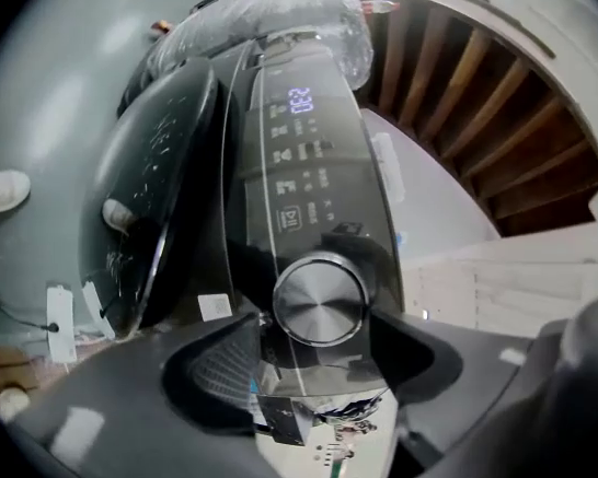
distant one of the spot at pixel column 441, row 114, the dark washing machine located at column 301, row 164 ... The spot at pixel column 441, row 114
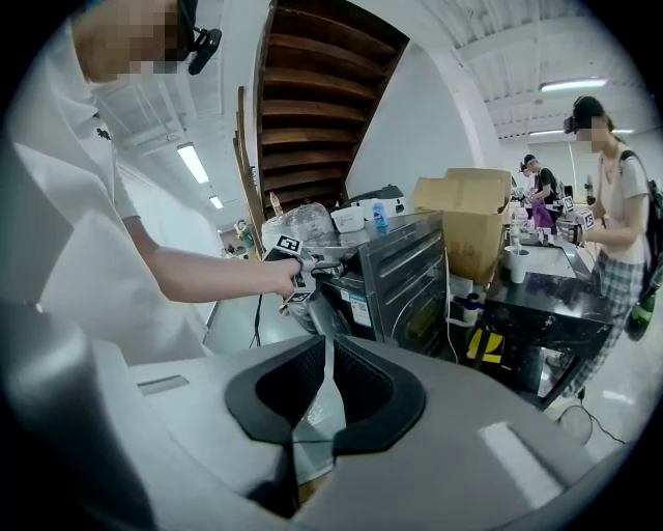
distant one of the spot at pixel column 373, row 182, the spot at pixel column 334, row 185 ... The spot at pixel column 334, row 185
